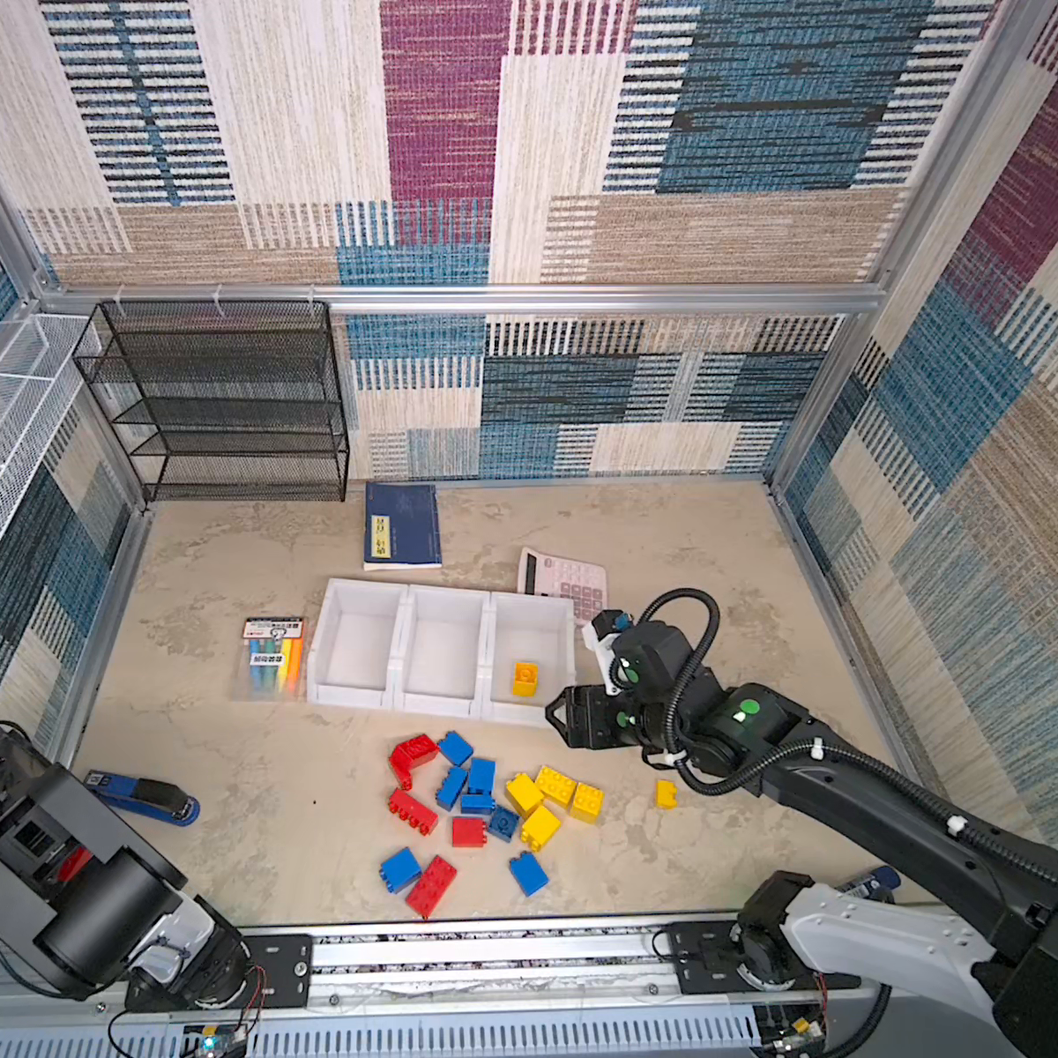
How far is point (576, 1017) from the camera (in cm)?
72.1
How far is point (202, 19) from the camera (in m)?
0.710
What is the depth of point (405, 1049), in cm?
70.8
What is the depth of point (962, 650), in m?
0.844
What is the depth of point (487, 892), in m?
0.804
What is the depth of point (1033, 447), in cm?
73.3
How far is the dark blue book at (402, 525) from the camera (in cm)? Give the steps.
Opposite edges: (365, 525), (439, 525)
Real size ≈ 12.7 cm
Size in pixels = 439 − 365 = 74 px
Focal length ≈ 670 px
Distance = focal length × real size ÷ size in pixels = 670 × 12.7 ÷ 74 = 115.0 cm
